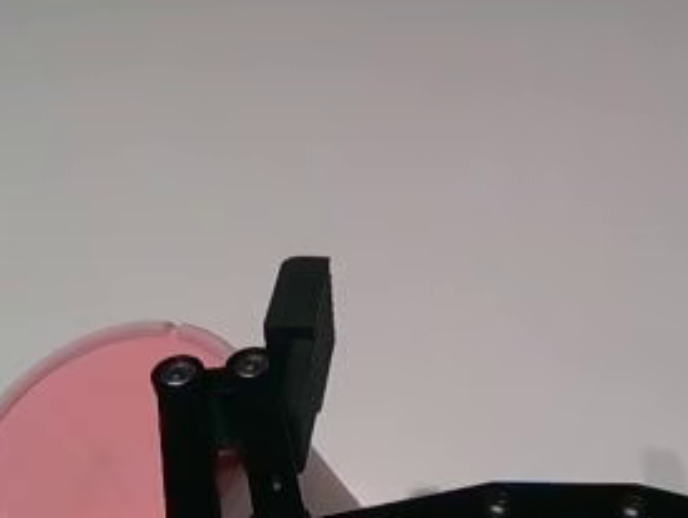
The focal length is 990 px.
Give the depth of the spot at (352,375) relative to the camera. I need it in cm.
26.7 centimeters
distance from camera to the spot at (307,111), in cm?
34.3 centimeters
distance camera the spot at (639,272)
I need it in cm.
26.2 centimeters
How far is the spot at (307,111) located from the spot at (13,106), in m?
0.122 meters
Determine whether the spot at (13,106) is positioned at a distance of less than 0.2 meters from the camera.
no
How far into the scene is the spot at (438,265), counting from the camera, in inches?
11.2 inches
